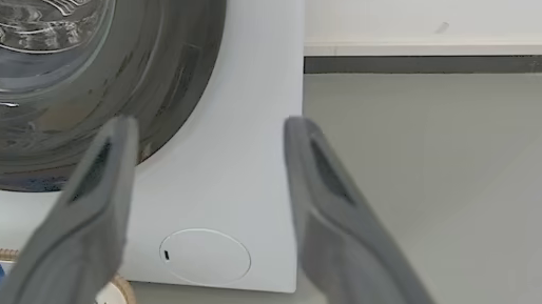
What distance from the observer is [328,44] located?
1103 millimetres

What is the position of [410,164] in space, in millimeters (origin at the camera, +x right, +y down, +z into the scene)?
(232, 20, 933)

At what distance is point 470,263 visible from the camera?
2.545 ft

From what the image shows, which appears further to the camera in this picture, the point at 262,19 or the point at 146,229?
the point at 146,229

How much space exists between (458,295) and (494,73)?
577 millimetres

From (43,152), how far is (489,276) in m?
0.600

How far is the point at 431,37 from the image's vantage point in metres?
1.094

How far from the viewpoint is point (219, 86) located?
490 mm

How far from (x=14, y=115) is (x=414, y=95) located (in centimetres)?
80.3

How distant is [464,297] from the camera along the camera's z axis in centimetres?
73.3

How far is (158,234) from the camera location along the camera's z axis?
0.631 meters

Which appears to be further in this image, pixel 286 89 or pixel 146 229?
pixel 146 229

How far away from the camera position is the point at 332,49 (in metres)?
1.105

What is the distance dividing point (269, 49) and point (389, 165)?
520mm

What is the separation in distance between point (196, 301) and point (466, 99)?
0.668 metres

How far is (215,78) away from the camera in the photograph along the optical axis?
0.483 metres

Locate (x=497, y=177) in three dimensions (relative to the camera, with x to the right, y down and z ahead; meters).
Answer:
(0.360, 0.039, 0.905)

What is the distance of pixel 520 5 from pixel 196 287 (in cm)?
81.0

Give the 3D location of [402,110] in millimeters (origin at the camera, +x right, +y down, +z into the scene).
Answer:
(248, -81, 1049)

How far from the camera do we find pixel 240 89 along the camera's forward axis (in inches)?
19.31
